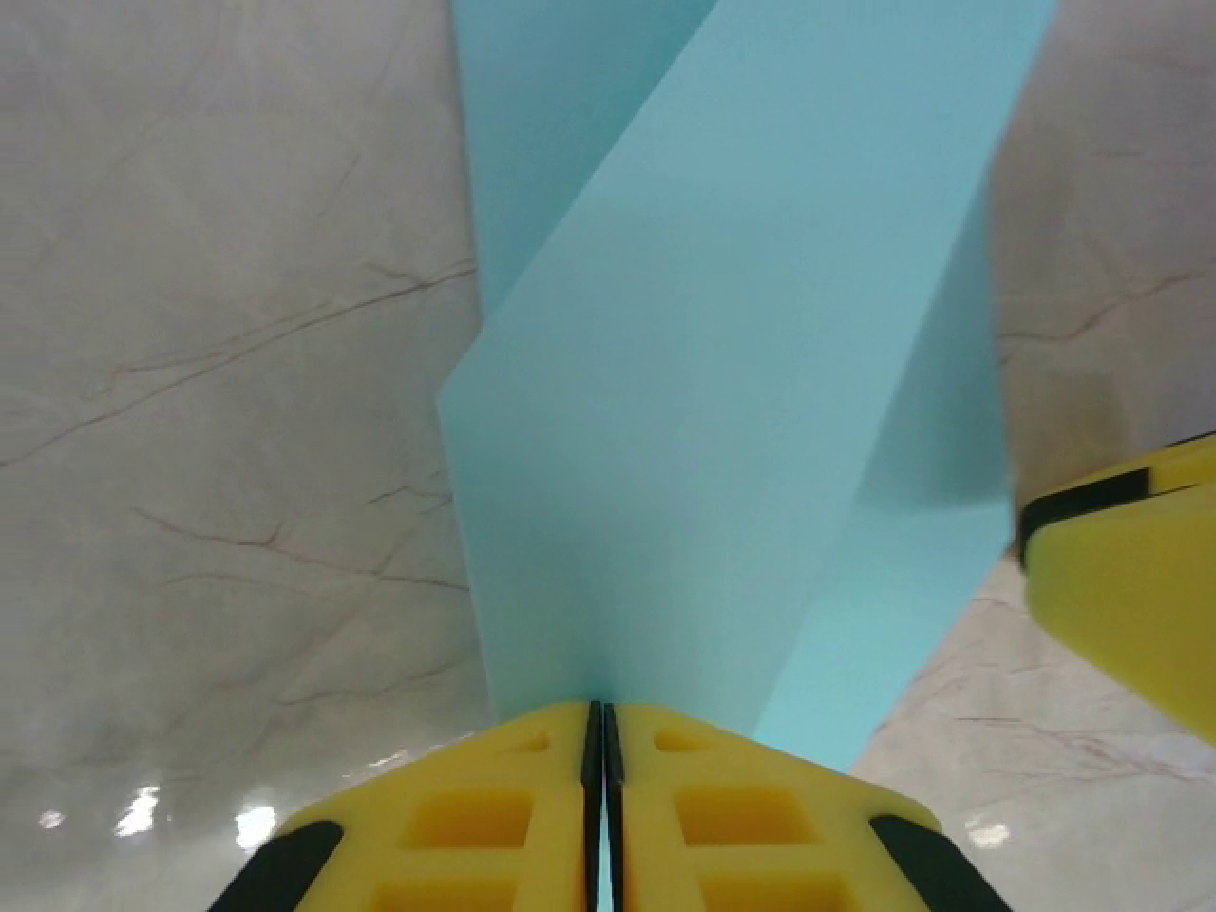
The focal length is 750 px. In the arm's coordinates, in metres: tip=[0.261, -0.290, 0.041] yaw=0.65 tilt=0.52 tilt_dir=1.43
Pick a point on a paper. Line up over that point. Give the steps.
Paper: pixel (732, 380)
Spot straight below the gripper: (546, 676)
Offset right in the picture ≈ 0.025 m
Offset up in the picture ≈ 0.044 m
Picture right, in the arm's axes = (cos(yaw), sin(yaw)) = (cos(0.65), sin(0.65)) = (0.796, 0.605)
Picture up, in the arm's axes = (-sin(yaw), cos(yaw)) = (-0.605, 0.796)
Move = offset right · picture right + offset up · picture up = 0.025 · (0.796, 0.605) + 0.044 · (-0.605, 0.796) = (-0.007, 0.050) m
Target = tip + move = (0.261, -0.290) + (-0.007, 0.050) = (0.254, -0.240) m
Distance to move = √((-0.007)² + 0.050²) = 0.050 m
Lined up to begin with (within 0.02 m)? 0.050 ≥ 0.02, so no
